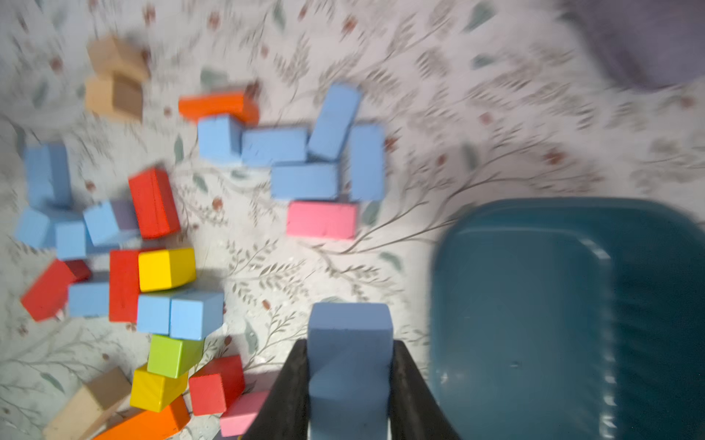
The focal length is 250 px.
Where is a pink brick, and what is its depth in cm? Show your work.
Location: (317, 219)
Edge pixels: (287, 217), (355, 222)
Span in the image = √((355 − 287)² + (222 − 217)²) = 68 px
Actual span ≈ 6.1 cm
Distance = focal length × actual span ÷ span in the image = 250 × 6.1 ÷ 68 = 22.4 cm
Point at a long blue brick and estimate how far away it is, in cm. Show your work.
Location: (341, 103)
Edge pixels: (320, 159), (348, 85)
Span in the image = √((348 − 320)² + (159 − 85)²) = 79 px
Actual span ≈ 6.7 cm
Distance = focal length × actual span ÷ span in the image = 250 × 6.7 ÷ 79 = 21.2 cm
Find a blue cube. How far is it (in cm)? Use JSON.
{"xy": [196, 307], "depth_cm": 20.7}
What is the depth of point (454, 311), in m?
0.21
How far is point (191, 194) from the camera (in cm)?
24.5
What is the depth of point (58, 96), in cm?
26.8
